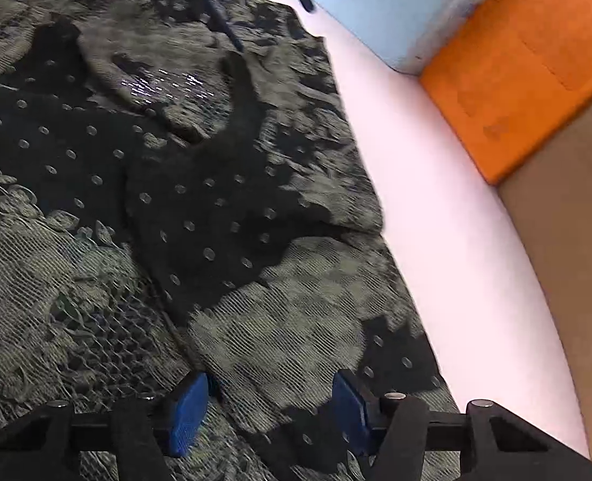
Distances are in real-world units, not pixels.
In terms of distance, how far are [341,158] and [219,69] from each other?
11.6cm

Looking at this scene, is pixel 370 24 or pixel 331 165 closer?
pixel 331 165

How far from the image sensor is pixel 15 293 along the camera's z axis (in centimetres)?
13.3

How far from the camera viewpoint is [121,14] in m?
0.276

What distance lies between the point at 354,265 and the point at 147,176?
125 mm

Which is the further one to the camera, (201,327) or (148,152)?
(148,152)

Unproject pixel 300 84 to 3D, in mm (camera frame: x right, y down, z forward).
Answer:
(5, -134, 328)

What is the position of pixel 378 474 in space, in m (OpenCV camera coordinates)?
(0.015, 0.040, 0.060)

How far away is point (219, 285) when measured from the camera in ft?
0.601

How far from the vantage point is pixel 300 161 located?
0.864 ft

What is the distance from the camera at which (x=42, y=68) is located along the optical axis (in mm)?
207

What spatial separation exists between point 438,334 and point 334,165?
0.435ft

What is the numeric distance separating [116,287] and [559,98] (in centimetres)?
44.2

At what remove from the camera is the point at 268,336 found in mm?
179

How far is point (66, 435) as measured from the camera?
0.067m

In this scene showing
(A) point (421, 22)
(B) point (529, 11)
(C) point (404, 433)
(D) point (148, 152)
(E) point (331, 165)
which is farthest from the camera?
(A) point (421, 22)

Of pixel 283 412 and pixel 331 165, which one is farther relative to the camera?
pixel 331 165

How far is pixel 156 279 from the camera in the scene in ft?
0.555

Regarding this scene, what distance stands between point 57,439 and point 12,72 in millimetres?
235

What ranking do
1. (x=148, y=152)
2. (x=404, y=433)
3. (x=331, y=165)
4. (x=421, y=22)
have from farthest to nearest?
1. (x=421, y=22)
2. (x=331, y=165)
3. (x=148, y=152)
4. (x=404, y=433)

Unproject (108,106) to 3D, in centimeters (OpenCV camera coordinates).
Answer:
(-11.1, -8.4, 21.6)

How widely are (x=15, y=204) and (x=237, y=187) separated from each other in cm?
11.9

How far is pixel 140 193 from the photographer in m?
0.190
